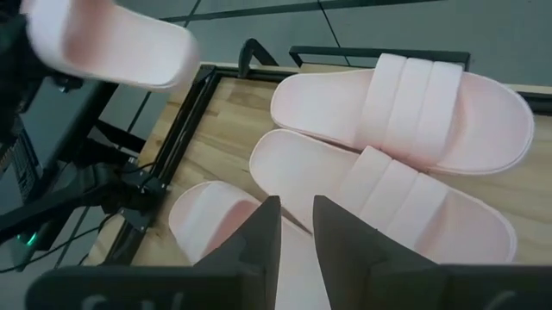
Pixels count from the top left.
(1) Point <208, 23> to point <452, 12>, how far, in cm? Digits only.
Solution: 203.5
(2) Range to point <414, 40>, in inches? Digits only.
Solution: 57.1
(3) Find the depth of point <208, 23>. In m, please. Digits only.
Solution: 2.639
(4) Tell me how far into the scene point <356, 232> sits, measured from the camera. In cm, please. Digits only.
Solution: 7.4
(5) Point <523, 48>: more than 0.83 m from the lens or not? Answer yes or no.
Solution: Yes
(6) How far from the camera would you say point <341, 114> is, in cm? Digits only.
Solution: 29.2
